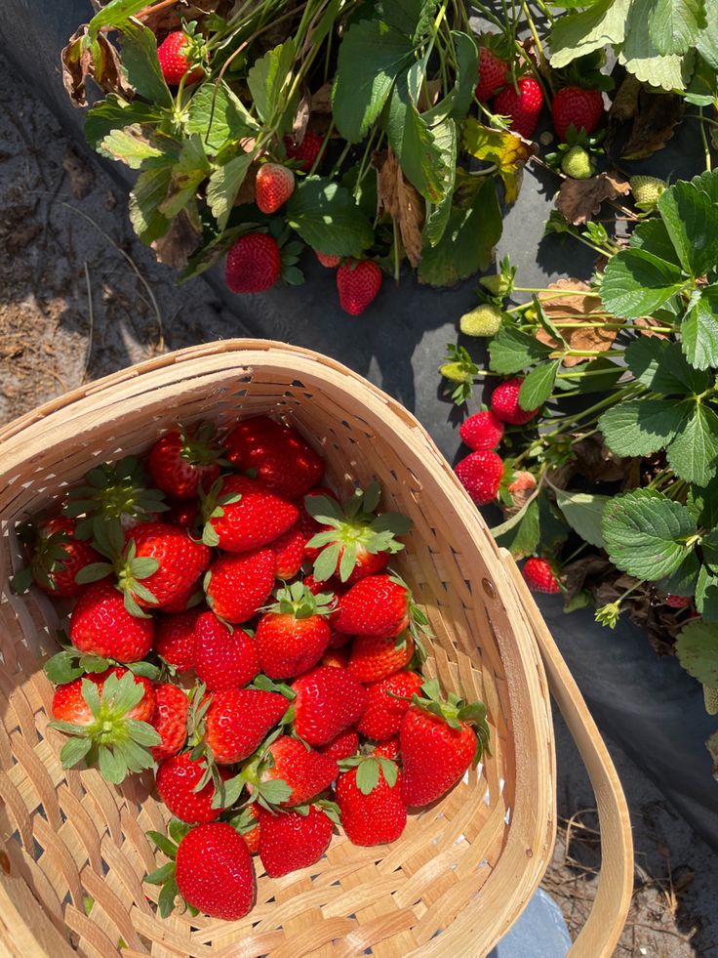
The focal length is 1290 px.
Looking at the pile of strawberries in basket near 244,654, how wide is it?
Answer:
18.0cm
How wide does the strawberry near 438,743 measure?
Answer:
3.6cm
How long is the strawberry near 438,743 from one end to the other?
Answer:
5.1cm
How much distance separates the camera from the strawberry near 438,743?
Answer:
55.0cm
